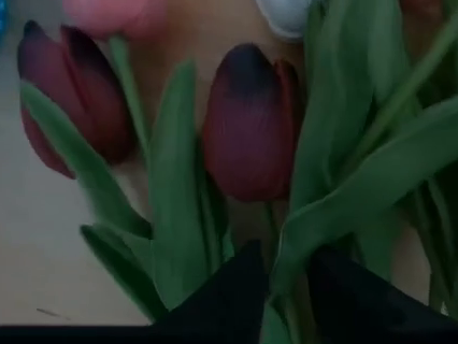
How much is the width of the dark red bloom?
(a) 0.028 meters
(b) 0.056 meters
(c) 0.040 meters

(a) 0.028 meters

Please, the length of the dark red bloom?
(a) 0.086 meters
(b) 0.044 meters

(b) 0.044 meters

